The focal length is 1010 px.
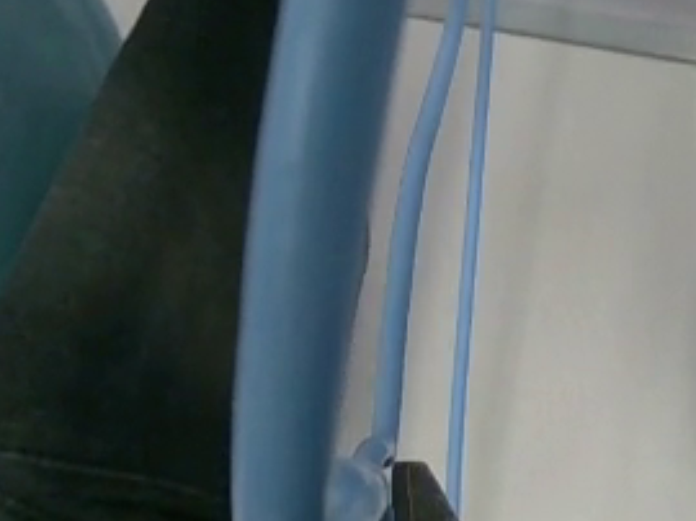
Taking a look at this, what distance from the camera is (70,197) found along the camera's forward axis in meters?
0.308

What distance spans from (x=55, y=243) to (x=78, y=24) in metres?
0.174

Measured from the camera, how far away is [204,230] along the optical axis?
34.0 centimetres

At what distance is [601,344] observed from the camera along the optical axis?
1.899 feet

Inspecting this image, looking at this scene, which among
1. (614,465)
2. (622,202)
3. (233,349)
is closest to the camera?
(233,349)

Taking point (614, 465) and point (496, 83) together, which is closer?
point (614, 465)

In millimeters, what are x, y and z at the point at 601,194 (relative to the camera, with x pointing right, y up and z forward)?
(155, 40, 612)

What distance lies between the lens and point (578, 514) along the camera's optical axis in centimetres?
54.6

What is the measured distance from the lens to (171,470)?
332 mm

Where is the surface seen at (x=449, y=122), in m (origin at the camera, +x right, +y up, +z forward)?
(0.064, 0.085, 0.636)

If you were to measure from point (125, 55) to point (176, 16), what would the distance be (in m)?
0.021

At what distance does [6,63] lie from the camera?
39.9cm

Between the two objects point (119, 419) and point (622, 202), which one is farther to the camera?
point (622, 202)

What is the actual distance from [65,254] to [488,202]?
0.359 m

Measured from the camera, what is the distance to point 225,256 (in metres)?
0.355

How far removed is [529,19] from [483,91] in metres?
0.065

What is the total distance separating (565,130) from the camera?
0.629 metres

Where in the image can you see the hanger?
(331, 104)
